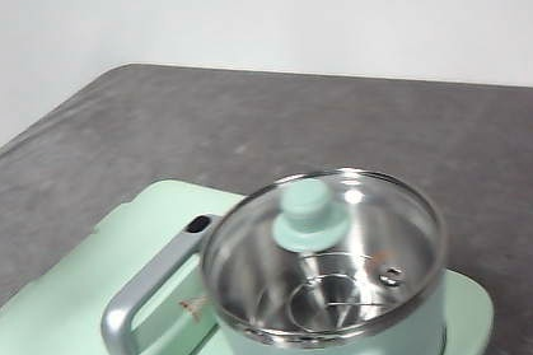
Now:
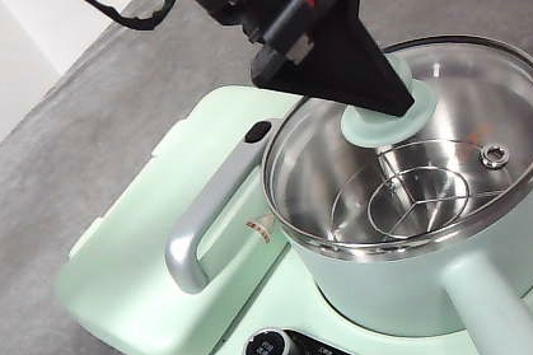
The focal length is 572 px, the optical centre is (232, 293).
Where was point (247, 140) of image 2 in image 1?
[187, 230]
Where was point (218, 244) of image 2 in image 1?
[151, 319]
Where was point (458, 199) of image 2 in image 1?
[363, 305]
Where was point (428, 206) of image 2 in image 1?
[338, 308]
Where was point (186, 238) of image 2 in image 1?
[123, 310]
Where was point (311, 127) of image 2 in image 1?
[245, 227]
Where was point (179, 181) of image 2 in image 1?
[118, 257]
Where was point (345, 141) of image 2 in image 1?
[274, 243]
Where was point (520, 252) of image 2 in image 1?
out of view
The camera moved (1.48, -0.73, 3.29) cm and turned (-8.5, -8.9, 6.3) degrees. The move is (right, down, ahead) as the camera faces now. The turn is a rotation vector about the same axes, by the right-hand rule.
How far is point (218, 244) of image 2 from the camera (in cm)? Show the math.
Match in image 1: (151, 319)
Lens distortion: small
Corrected for the turn = (151, 319) rotated by (8.5, 8.9, -6.3) degrees = (239, 238)
Disparity in x = 239 - 218 = 21 px
Pixels from centre = 239 - 232 = 7 px
Depth = (focal length * move right - pixels from centre * move ahead) / disparity = (572 * 1.48 - 7 * 3.29) / 21 = (846.56 - 23.03) / 21 = 823.53 / 21 = 39.2 cm
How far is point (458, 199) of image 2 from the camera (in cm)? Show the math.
Match in image 1: (363, 305)
Lens distortion: small
Corrected for the turn = (363, 305) rotated by (8.5, 8.9, -6.3) degrees = (458, 198)
Disparity in y = 198 - 199 = -1 px, too small to triangulate
Depth by eye: about 30.6 cm
